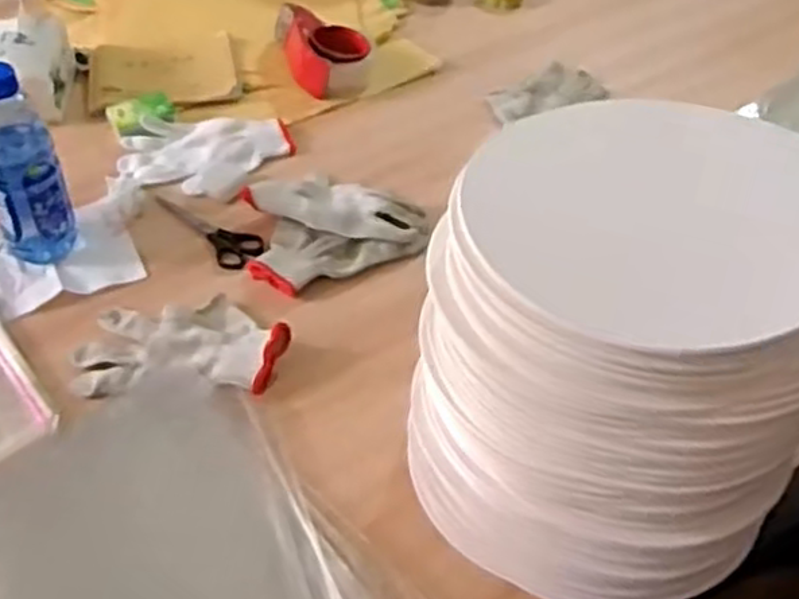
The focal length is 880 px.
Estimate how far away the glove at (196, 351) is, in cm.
79.4
